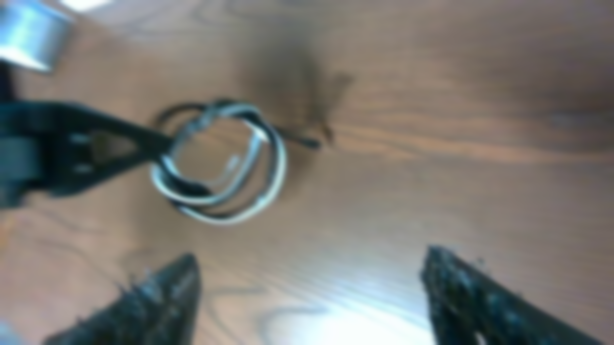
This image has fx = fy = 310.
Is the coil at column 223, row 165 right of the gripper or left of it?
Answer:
Looks like left.
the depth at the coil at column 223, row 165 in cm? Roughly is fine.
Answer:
47 cm or so.
